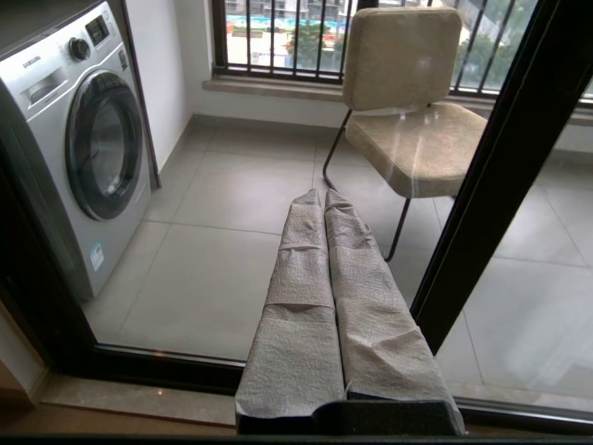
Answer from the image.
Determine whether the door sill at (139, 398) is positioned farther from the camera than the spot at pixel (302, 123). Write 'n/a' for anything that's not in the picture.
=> no
